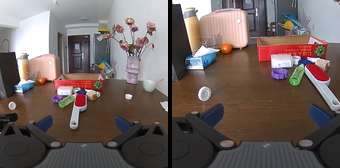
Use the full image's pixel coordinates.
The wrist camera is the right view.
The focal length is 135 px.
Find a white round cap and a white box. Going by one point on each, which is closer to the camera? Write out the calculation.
White round cap: at (204, 93), depth: about 33.8 cm
White box: at (281, 60), depth: about 50.6 cm
Depths: 33.8 < 50.6
Closer: white round cap
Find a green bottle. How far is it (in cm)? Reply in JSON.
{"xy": [297, 74], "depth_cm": 41.0}
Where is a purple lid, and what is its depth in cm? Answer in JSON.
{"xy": [279, 73], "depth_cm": 46.2}
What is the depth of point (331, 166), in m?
0.040
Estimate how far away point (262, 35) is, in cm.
500.9
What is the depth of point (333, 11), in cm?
135.3
